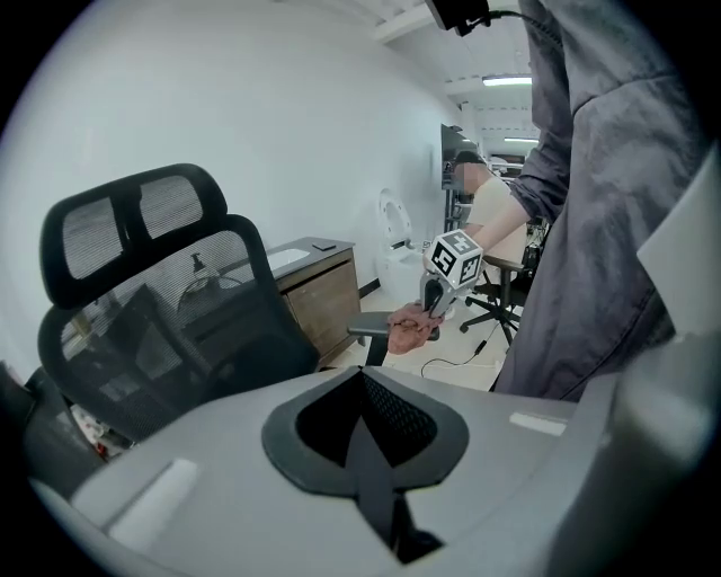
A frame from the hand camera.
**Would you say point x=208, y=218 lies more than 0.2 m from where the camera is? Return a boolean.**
True

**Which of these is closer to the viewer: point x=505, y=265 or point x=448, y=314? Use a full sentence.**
Out of point x=505, y=265 and point x=448, y=314, closest to the camera is point x=505, y=265.

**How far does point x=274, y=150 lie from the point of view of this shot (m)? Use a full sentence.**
Seen from the camera, point x=274, y=150 lies at a depth of 0.80 m.

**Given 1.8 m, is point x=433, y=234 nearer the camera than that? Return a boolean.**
False

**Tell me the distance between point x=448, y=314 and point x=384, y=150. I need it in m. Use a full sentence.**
distance from point x=448, y=314 to point x=384, y=150 is roughly 1.56 m

